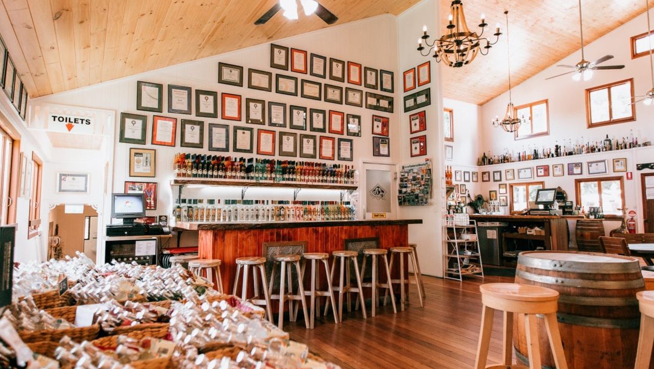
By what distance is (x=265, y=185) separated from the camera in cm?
589

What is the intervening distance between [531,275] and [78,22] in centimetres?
394

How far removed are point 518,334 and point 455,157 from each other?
932 cm

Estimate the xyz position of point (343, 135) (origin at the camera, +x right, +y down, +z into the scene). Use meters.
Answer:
(0.32, -0.97, 7.09)

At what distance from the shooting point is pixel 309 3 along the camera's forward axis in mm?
3405

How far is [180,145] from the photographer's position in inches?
215

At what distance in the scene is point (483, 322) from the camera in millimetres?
1943

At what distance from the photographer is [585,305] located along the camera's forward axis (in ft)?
6.20

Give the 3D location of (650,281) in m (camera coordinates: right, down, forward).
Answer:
(1.98, 0.59, 2.21)

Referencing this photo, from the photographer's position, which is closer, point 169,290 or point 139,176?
point 169,290

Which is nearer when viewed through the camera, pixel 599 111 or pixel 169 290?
pixel 169 290

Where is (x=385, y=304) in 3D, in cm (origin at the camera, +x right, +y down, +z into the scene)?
(77, 158, 475)

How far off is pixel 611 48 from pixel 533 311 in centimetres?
1007

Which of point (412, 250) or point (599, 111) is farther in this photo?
point (599, 111)

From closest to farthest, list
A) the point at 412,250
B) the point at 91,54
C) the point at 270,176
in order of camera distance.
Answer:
the point at 91,54
the point at 412,250
the point at 270,176

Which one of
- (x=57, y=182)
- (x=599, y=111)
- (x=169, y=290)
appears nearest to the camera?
(x=169, y=290)

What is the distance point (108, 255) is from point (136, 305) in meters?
3.59

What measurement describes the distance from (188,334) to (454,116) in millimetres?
10918

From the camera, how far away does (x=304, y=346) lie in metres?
1.05

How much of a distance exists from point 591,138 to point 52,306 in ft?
36.3

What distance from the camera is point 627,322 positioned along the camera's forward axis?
186 cm

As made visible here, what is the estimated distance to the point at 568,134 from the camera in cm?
953

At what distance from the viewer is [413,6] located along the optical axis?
7409 mm
